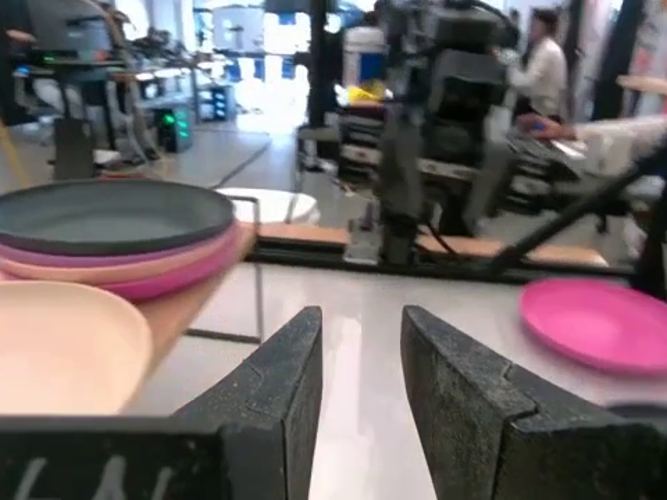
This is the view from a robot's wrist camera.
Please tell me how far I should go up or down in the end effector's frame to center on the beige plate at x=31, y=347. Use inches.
Down 3.9 in.

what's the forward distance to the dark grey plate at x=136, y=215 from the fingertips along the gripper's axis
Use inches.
Approximately 12.0 in.

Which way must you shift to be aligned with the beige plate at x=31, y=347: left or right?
Left.

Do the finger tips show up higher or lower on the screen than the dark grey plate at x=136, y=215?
Lower.

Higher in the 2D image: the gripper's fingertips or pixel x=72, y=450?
The gripper's fingertips.

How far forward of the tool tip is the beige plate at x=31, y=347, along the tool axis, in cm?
Approximately 15.2 cm.

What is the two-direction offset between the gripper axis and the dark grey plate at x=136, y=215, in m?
Left 0.181 m and down 0.053 m.

